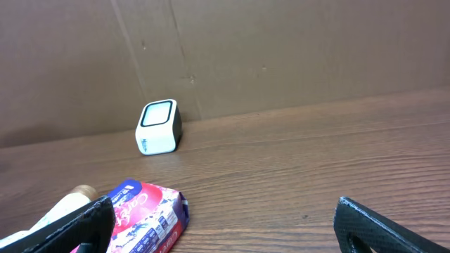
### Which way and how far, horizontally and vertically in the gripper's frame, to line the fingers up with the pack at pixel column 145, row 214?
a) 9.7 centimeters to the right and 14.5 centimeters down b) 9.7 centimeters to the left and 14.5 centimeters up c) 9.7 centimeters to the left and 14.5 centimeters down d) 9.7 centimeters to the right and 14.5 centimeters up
c

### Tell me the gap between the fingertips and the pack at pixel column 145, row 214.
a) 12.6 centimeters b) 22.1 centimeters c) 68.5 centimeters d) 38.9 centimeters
b

